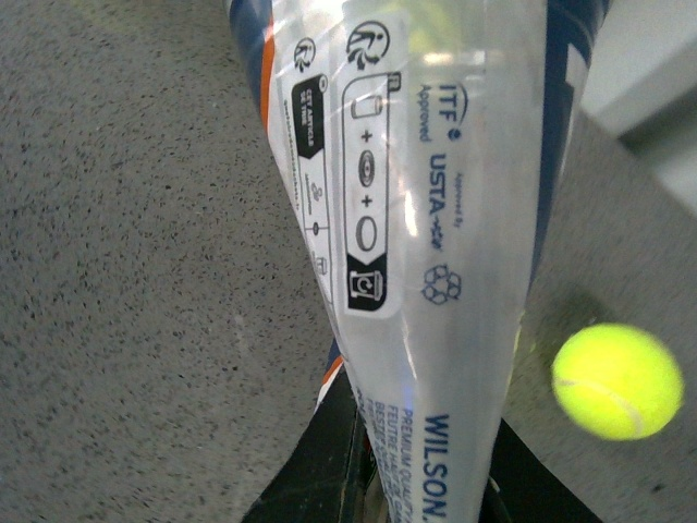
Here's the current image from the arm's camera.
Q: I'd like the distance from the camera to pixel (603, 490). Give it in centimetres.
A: 27.5
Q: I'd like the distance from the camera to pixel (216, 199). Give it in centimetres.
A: 25.9
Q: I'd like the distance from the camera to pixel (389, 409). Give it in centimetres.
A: 6.1
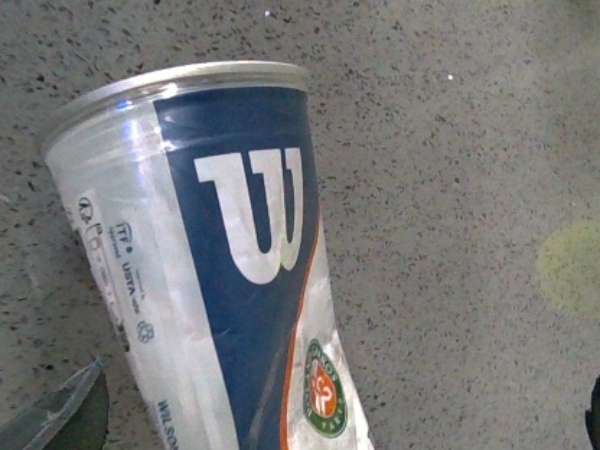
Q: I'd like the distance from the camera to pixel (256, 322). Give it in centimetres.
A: 12.1
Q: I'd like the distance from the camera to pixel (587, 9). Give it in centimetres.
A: 35.8
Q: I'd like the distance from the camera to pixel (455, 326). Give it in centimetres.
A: 27.5
